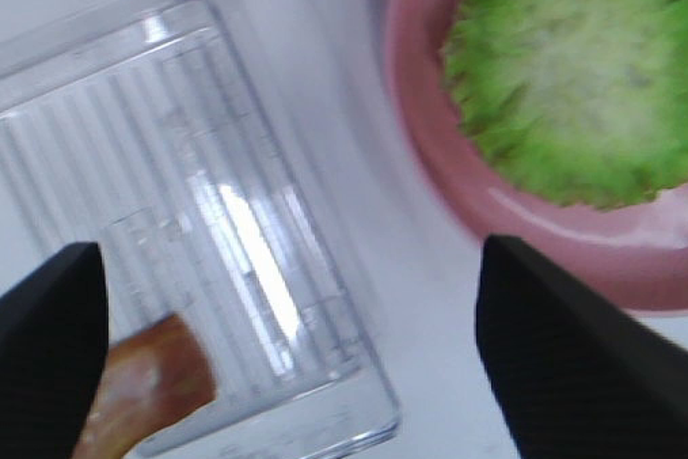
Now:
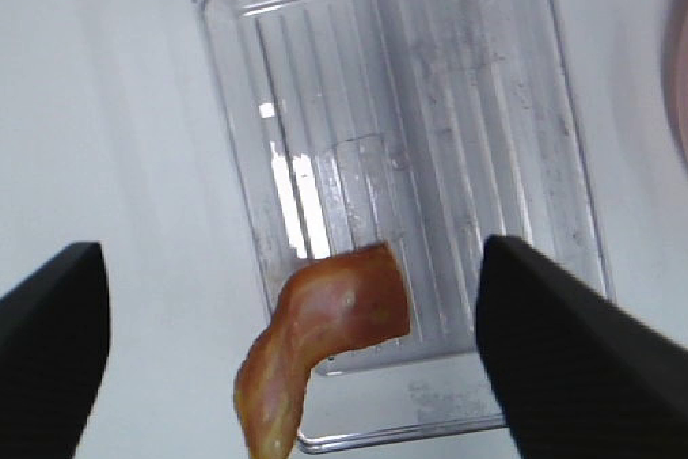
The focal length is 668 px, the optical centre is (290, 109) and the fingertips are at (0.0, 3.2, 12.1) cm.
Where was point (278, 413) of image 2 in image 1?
out of view
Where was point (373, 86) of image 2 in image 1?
[131, 163]
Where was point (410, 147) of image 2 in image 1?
[180, 215]
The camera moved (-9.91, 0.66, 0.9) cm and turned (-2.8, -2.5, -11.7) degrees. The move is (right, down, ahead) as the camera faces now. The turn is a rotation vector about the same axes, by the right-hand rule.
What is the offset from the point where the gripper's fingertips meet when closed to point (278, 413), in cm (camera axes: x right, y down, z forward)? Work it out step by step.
Match in image 1: out of view, so can't triangulate
Depth ~ 24.5 cm
Right of the camera ~ -0.4 cm
Down from the camera ~ 11.0 cm
Offset = (right, down, depth) - fingertips = (-0.4, 11.0, 24.5) - (0.0, 3.2, 12.1) = (-0.4, 7.8, 12.4) cm
Is that point where the fingertips would close? no
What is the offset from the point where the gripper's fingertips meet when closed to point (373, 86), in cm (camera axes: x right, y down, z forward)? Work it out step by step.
Match in image 1: (131, 163)
Lens distortion: small
Corrected for the turn = (131, 163) rotated by (2.8, 2.5, 11.7) degrees = (157, 100)
Disparity in x = 157 - 373 = -216 px
Pixels from centre = 157 - 290 = -133 px
Depth = (focal length * move right - pixels from centre * move ahead) / disparity = (668 * (-9.91) - (-133) * 0.9) / (-216) = (-6619.88 - (-119.7)) / (-216) = -6500.18 / (-216) = 30.1 cm
Right of the camera = (x - centre x) * depth / focal length = (373 - 290) * 30.1 / 668 = 3.7 cm
Down from the camera = (y - centre y) * depth / focal length = (86 - 109) * 30.1 / 668 = -1.0 cm
Offset = (right, down, depth) - fingertips = (3.7, -1.0, 30.1) - (0.0, 3.2, 12.1) = (3.7, -4.2, 18.0) cm
Is that point where the fingertips would close? no
